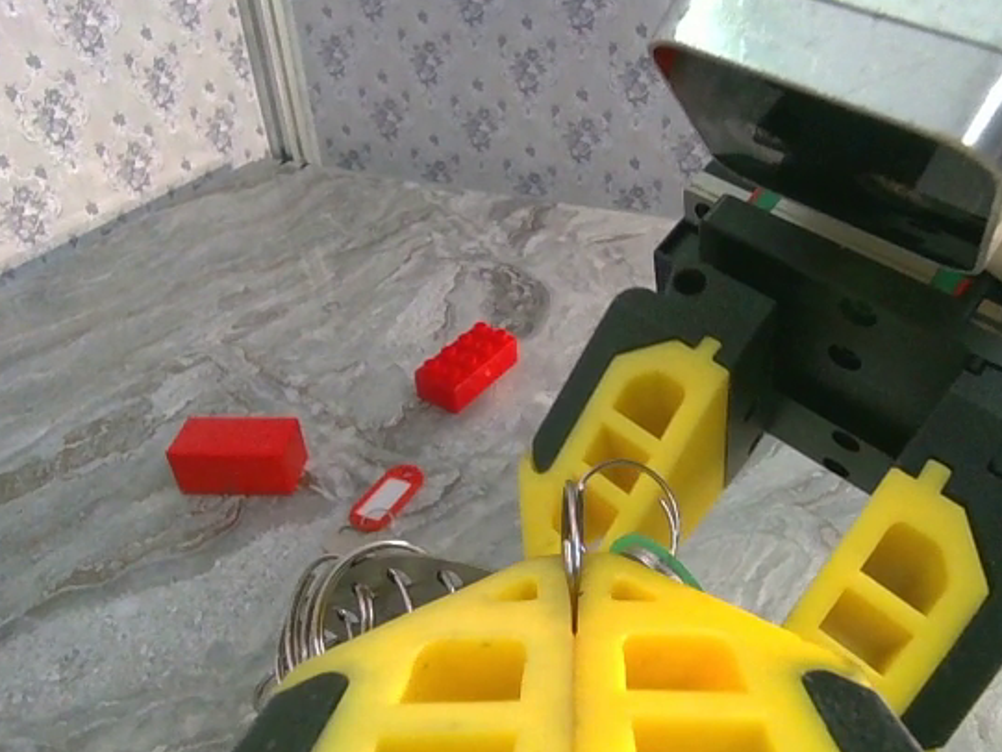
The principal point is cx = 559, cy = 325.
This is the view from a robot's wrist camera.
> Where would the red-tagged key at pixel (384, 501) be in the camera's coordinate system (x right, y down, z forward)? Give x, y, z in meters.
(-0.090, 0.090, 0.373)
